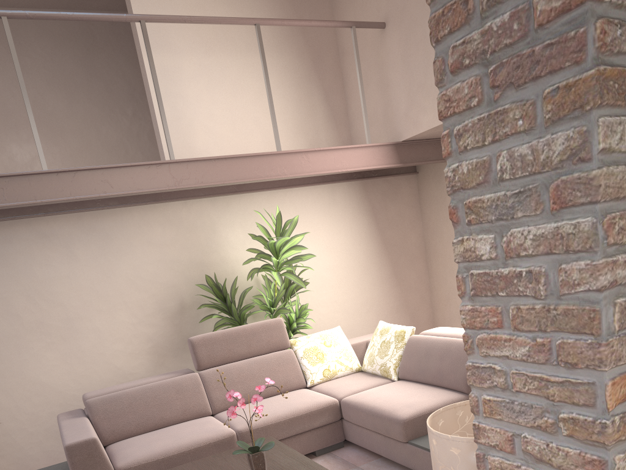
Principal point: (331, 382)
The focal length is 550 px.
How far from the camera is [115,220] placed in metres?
4.63

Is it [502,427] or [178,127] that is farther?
[178,127]

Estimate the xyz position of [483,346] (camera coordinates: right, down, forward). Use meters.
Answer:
(0.36, -0.09, 1.31)

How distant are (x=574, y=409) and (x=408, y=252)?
16.9ft

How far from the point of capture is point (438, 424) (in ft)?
6.18

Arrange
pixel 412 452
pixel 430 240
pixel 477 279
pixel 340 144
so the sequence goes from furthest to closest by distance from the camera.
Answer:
pixel 430 240 → pixel 340 144 → pixel 412 452 → pixel 477 279

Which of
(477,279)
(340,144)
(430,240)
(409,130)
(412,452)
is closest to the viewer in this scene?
(477,279)

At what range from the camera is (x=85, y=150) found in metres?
6.06

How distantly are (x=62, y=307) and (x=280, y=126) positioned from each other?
103 inches

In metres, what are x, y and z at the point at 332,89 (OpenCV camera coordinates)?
(0.01, -2.91, 5.48)

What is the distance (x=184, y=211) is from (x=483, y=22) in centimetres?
419

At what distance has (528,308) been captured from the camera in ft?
3.82

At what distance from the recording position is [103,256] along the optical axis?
4625 mm

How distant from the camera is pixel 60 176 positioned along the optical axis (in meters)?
3.79

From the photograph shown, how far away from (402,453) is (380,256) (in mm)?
3056

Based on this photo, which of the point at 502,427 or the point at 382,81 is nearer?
the point at 502,427

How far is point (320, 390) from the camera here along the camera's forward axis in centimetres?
430

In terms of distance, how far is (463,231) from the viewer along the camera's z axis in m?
1.29

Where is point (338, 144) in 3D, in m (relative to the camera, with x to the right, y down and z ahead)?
(0.07, -2.41, 5.59)

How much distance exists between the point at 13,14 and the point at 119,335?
231 centimetres

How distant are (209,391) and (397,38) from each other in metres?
3.36

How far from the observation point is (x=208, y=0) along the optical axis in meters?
4.83

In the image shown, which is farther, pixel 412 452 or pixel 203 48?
pixel 203 48
